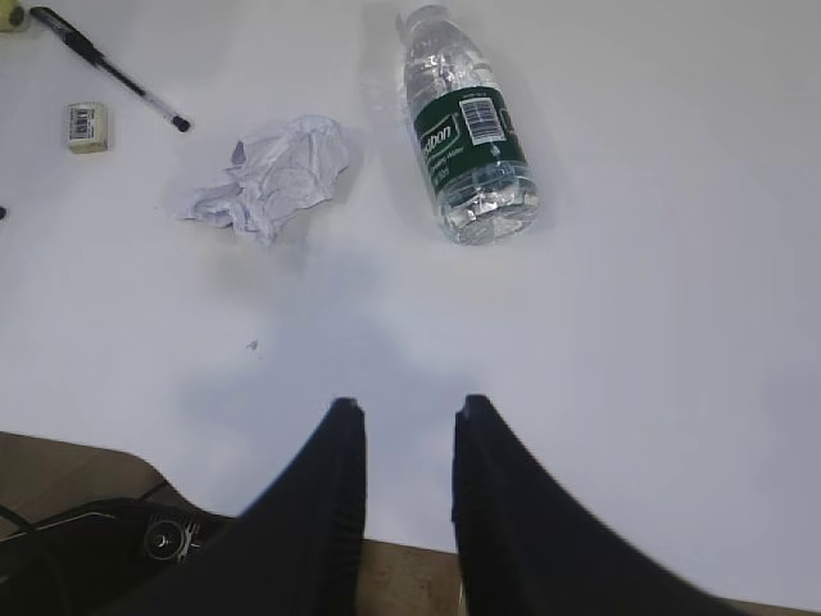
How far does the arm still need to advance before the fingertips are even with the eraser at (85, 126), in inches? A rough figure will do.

about 13 in

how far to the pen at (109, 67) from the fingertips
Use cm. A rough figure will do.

about 43 cm

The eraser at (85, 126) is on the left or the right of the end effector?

left

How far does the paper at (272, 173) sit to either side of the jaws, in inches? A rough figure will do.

left by 3 in

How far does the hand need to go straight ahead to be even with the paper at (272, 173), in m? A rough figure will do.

about 0.27 m

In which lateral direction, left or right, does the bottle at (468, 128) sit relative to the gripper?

right

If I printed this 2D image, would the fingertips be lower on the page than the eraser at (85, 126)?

yes

